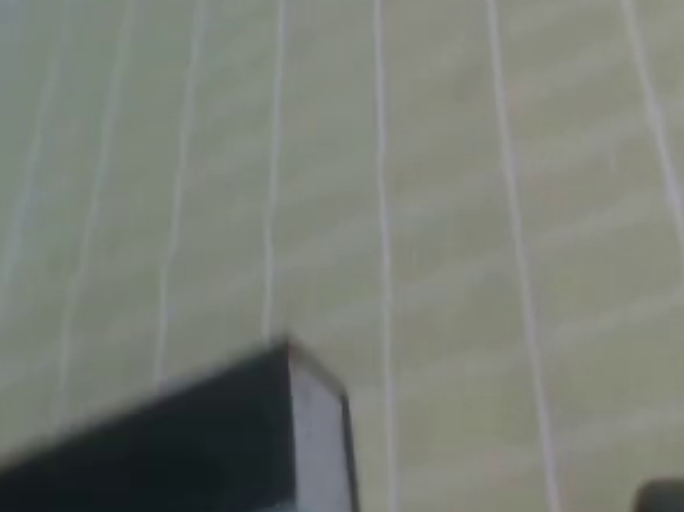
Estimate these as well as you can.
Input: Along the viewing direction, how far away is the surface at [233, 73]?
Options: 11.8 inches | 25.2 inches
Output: 25.2 inches
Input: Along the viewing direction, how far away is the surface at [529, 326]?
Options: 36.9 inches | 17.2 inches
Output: 17.2 inches
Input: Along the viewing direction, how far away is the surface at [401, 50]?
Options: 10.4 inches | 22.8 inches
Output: 22.8 inches
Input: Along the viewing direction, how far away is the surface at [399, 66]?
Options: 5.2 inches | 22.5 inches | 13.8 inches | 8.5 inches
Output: 22.5 inches
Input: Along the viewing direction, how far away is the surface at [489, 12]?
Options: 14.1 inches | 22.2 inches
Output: 22.2 inches
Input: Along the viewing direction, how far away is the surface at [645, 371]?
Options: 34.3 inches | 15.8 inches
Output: 15.8 inches
